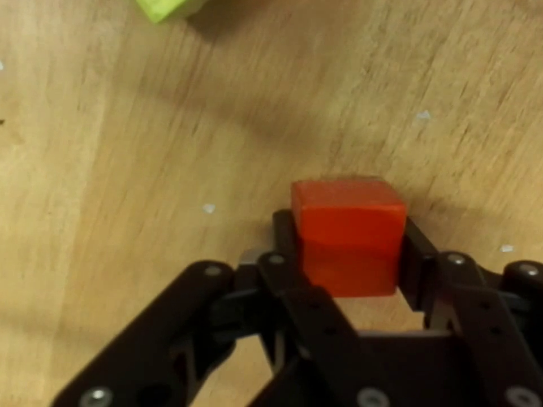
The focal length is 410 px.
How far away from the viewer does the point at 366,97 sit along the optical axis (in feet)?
0.494

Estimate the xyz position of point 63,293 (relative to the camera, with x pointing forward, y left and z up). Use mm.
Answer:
(173, 87, -37)

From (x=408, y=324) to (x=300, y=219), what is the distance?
0.291ft

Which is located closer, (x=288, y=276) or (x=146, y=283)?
(x=288, y=276)

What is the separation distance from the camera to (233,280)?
119 millimetres

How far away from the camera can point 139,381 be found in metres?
0.080

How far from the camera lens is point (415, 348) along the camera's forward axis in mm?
91

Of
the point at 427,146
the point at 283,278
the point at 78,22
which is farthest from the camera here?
the point at 427,146

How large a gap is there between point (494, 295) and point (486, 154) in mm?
80

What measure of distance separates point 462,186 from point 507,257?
4.2 centimetres

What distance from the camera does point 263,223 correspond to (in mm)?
166

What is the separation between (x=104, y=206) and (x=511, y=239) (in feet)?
0.549

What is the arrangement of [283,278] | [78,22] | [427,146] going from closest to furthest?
[283,278]
[78,22]
[427,146]

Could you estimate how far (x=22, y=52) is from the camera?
0.139 m

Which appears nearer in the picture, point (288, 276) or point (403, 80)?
point (288, 276)

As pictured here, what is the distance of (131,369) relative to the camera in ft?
0.268

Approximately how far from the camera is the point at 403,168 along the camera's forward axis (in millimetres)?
161

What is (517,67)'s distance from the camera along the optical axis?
0.150 metres

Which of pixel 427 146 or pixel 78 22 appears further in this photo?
pixel 427 146

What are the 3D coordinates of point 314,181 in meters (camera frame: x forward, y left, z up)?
(0.158, -0.016, 0.008)

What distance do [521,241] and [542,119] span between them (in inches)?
2.03

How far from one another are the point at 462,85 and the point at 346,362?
0.388 ft

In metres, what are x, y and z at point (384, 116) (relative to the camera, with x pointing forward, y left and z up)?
(0.153, -0.042, 0.032)
